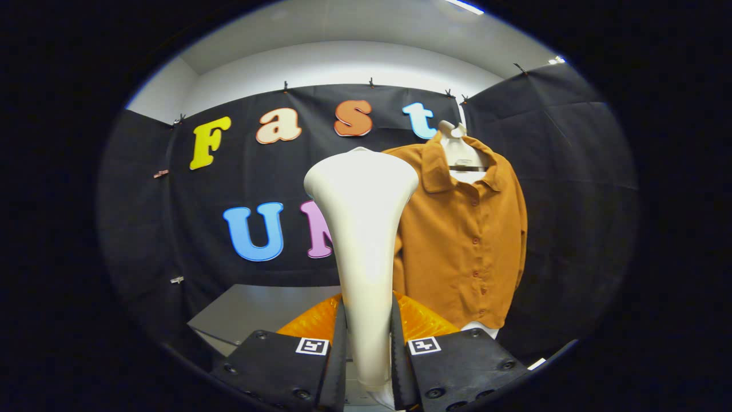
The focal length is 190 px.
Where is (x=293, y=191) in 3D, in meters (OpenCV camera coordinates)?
(-0.359, -0.115, 0.816)

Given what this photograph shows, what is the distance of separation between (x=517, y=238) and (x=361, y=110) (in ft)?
3.23

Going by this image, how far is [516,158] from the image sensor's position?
0.73 meters

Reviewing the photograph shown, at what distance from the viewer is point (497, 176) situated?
367 mm

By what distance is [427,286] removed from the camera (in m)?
0.37

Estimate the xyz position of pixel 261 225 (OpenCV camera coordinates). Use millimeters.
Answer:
(-517, 66, 781)

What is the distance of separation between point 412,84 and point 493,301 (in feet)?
4.71

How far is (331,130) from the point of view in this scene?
85.4 centimetres

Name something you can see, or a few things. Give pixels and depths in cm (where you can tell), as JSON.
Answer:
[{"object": "white garment steamer", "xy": [363, 229], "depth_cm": 11.5}, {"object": "white hanger", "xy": [457, 149]}, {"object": "orange-brown button-up shirt", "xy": [466, 234], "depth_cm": 38.4}]

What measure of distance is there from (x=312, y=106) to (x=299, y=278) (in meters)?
1.02

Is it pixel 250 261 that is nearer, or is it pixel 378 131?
pixel 250 261

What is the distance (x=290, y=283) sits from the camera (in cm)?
81.8

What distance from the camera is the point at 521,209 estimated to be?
1.271ft

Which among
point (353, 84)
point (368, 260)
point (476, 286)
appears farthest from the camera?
point (353, 84)

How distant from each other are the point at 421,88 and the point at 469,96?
44.7 cm

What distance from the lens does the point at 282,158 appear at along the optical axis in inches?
31.10

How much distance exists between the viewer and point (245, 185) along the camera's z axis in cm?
74.5

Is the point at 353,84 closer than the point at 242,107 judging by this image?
No
